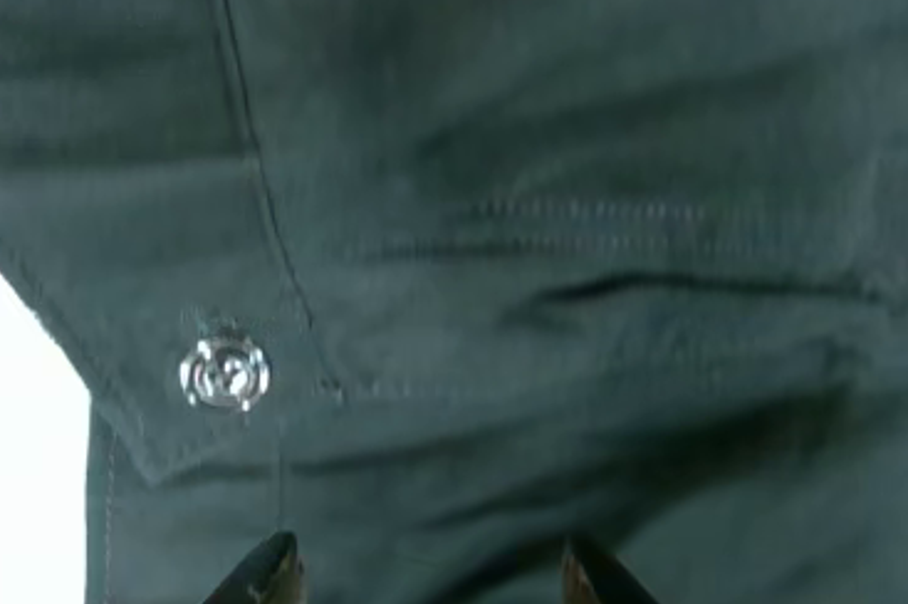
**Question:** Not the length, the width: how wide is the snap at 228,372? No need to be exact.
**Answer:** 2 centimeters

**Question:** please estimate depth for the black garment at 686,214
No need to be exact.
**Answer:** 18 centimeters

